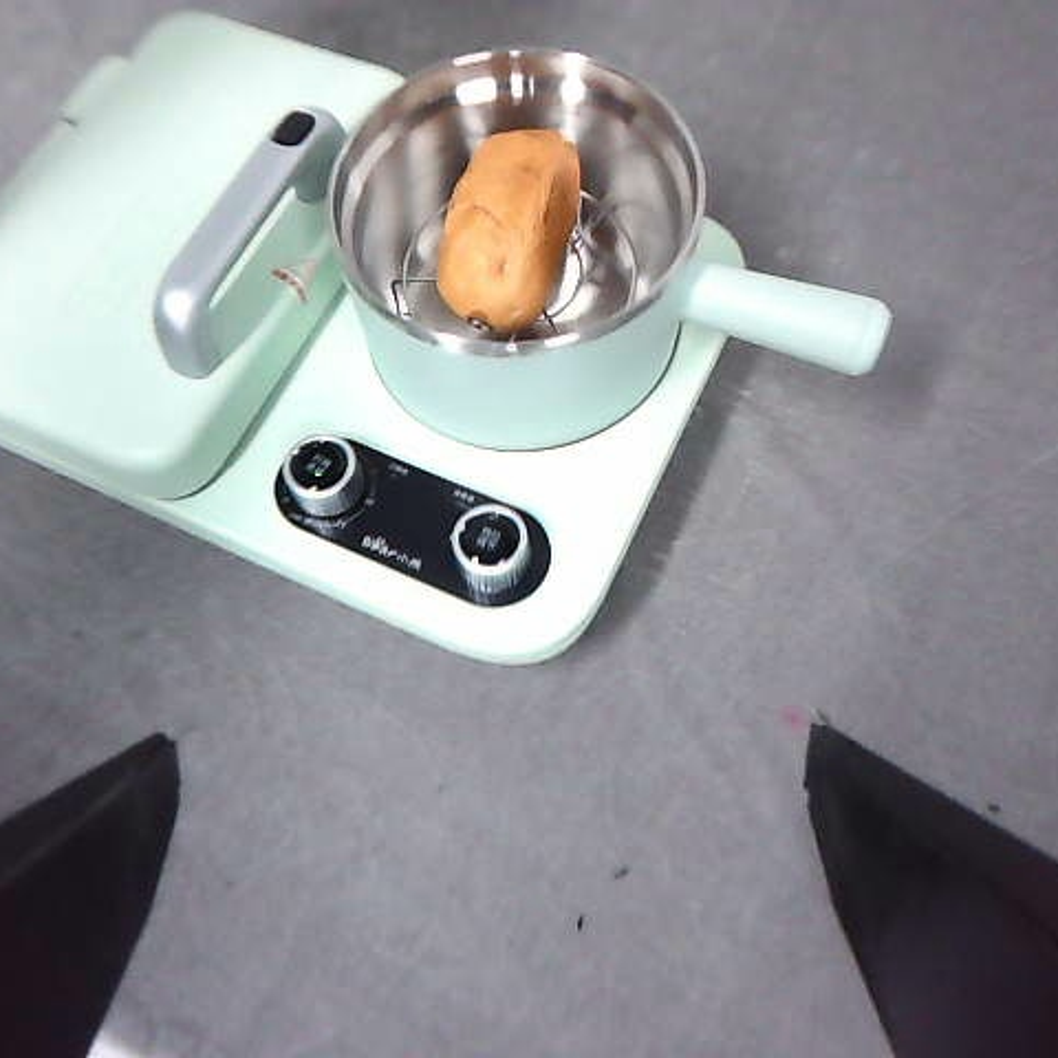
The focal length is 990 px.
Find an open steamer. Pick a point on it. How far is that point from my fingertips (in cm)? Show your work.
Where the fingertips would meet: pixel (499, 764), depth: about 12.3 cm
Open steamer: pixel (519, 245), depth: about 40.7 cm
Ahead = object depth - fingertip depth = 40.7 - 12.3 = 28.4 cm
Right of the fingertips: about 1.0 cm
Down from the fingertips: about -14.4 cm
Straight-line distance = sqrt(ahead^2 + right^2 + down^2) = sqrt(28.4^2 + 1.0^2 + (-14.4)^2) = 31.9 cm
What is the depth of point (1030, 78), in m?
0.602
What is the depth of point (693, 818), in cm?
44.0
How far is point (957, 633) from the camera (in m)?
0.466
